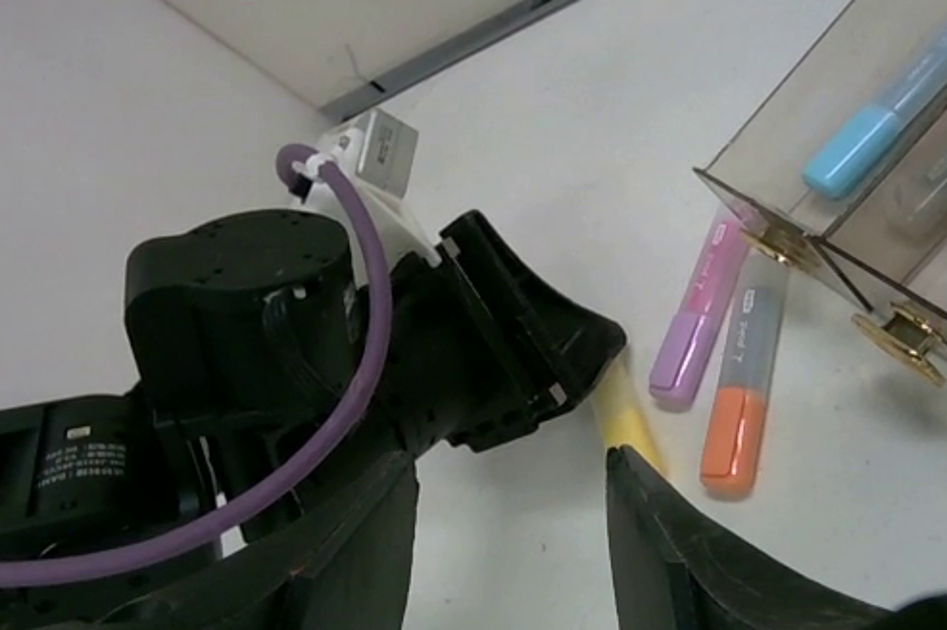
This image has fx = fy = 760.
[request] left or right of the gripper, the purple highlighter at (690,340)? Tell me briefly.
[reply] The purple highlighter at (690,340) lies to the gripper's right.
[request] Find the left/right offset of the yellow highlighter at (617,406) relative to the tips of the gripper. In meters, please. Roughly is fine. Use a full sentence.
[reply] The arm's lateral step to align the jaws with the yellow highlighter at (617,406) is 0.05 meters right.
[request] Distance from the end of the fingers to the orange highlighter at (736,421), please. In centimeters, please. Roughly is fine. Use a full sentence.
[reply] The gap between the jaw tips and the orange highlighter at (736,421) is about 20 centimeters.
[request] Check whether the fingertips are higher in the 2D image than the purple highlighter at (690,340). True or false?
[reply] False.
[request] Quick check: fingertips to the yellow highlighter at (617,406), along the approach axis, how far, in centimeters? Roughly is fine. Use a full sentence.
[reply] The along-axis distance from the fingertips to the yellow highlighter at (617,406) works out to 14 centimeters.
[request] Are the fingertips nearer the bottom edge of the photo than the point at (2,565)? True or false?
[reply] False.
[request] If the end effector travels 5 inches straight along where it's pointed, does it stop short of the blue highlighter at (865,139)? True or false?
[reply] true
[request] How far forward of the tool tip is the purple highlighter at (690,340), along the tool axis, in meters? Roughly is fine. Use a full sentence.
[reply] The purple highlighter at (690,340) lies ahead of the gripper tips, along the gripper axis, by 0.16 meters.
